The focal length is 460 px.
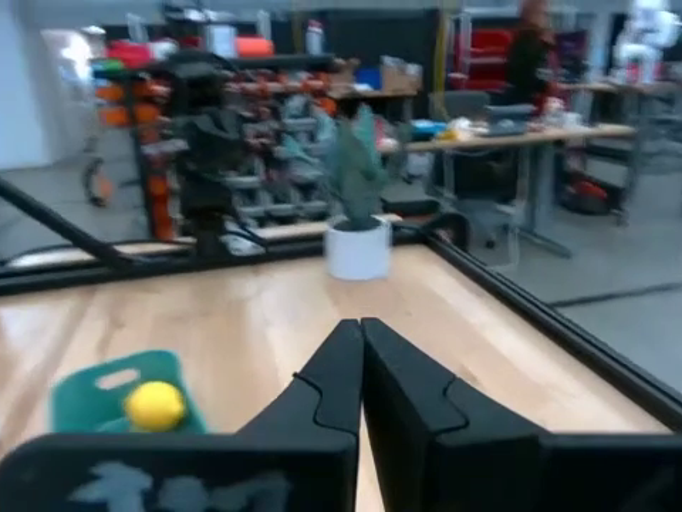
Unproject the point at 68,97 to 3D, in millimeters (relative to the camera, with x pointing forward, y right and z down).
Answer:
(4481, -2753, -1604)

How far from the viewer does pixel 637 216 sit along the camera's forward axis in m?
3.544

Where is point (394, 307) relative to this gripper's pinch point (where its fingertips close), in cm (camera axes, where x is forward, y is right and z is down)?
(48.8, 6.4, 4.7)

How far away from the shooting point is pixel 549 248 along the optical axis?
2998 mm

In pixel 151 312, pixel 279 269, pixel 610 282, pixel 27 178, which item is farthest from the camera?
pixel 27 178

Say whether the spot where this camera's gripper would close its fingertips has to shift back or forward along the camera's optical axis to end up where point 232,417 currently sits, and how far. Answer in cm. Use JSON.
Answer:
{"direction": "forward", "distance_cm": 30.0}

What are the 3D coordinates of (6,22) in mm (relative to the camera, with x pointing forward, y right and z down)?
(4101, -3131, -2189)

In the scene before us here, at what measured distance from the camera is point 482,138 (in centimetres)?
249.6

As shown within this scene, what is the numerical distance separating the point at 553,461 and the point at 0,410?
53.0cm

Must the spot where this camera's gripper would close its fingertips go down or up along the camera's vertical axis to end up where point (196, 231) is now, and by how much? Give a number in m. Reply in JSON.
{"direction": "up", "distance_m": 0.058}

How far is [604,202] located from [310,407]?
4.028m

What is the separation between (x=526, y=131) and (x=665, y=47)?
4.750ft

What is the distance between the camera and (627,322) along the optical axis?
2174mm

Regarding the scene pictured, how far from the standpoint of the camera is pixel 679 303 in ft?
7.604

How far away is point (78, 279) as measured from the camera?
0.678m

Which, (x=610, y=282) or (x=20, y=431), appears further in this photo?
(x=610, y=282)

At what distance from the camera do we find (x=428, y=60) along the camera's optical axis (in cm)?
391.0

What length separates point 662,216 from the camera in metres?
3.524

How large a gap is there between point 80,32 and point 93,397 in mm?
5119

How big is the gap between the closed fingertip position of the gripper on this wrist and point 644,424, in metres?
0.394

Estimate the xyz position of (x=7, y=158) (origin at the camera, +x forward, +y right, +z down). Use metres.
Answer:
(4.484, -3.409, -0.997)

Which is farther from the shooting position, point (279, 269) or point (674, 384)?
point (674, 384)

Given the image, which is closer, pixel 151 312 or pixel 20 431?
pixel 20 431

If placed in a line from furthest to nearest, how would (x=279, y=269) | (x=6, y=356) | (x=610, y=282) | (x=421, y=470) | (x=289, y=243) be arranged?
1. (x=610, y=282)
2. (x=289, y=243)
3. (x=279, y=269)
4. (x=6, y=356)
5. (x=421, y=470)

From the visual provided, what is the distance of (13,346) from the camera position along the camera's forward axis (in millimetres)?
526

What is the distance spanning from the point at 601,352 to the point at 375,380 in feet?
1.519

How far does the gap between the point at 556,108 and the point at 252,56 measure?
1765mm
